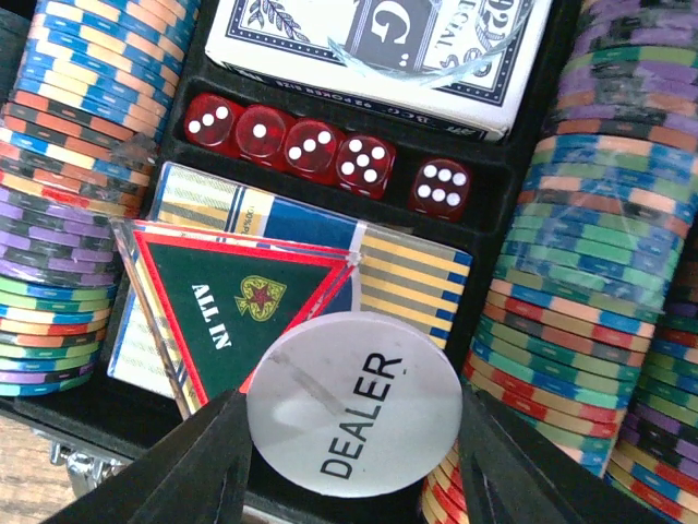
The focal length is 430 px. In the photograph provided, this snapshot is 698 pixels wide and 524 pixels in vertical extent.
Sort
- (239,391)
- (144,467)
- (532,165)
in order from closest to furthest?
(144,467)
(239,391)
(532,165)

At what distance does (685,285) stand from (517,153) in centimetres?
5.3

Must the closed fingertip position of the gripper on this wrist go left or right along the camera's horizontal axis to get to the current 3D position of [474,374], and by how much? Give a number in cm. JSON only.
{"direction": "right", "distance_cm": 3.1}

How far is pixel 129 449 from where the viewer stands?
0.366 ft

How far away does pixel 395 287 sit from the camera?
11.4cm

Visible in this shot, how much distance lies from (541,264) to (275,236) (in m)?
0.068

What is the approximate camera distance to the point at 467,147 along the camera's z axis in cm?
12.0

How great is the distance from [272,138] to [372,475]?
0.095 m

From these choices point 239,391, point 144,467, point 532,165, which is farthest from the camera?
point 532,165

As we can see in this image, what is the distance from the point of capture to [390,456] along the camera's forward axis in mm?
98

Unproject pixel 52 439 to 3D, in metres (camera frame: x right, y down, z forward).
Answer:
(-0.086, 0.052, 0.123)

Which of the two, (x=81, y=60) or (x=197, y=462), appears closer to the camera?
(x=197, y=462)

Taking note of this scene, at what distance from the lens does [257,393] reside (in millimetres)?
94

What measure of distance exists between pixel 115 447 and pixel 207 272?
5.3 centimetres

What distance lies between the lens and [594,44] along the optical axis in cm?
10.1

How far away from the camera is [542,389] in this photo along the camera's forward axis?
9.6cm

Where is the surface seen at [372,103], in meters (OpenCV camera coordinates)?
(0.007, -0.045, 0.120)

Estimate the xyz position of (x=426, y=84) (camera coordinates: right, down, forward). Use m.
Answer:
(0.021, -0.047, 0.112)

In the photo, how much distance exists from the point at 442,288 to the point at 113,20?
0.110m

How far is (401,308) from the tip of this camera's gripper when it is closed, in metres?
0.032

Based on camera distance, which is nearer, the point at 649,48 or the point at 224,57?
the point at 649,48

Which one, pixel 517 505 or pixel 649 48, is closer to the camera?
pixel 517 505

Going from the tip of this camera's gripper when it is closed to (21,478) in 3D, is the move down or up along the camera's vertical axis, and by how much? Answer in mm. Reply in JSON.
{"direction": "down", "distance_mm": 47}

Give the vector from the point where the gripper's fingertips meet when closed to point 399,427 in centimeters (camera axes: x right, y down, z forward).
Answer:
(1.0, 0.3, 0.0)

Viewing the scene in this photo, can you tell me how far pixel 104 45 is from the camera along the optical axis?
108 millimetres

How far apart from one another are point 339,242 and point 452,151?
4.2 centimetres

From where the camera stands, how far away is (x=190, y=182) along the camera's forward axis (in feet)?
0.394
